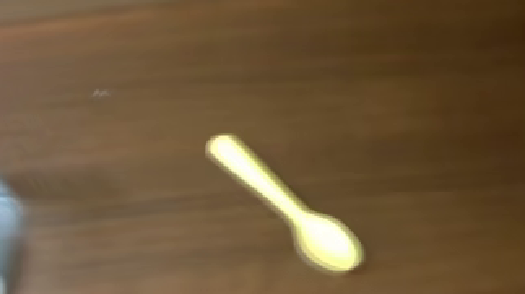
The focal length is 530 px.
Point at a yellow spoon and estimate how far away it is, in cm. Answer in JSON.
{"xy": [327, 244], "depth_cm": 40.2}
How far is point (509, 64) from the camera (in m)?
0.483
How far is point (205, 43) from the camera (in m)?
0.507
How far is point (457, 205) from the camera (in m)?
0.417
